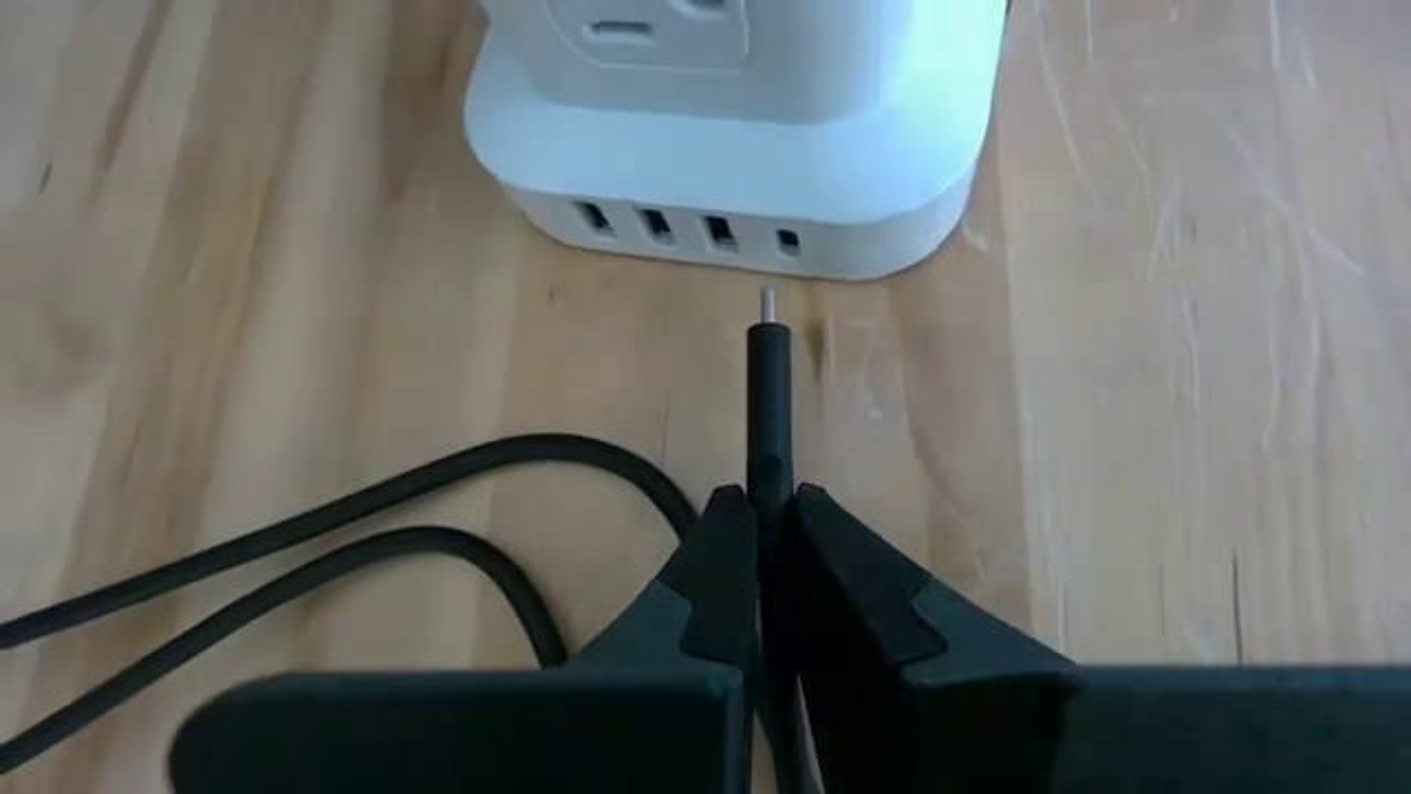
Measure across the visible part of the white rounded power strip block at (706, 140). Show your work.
Real size ≈ 8.2 cm
Opposite edges: (468, 140), (984, 140)
Size in pixels = 984 − 468 = 516 px
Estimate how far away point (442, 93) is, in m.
0.151
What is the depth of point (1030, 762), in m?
0.040
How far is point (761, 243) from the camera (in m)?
0.115
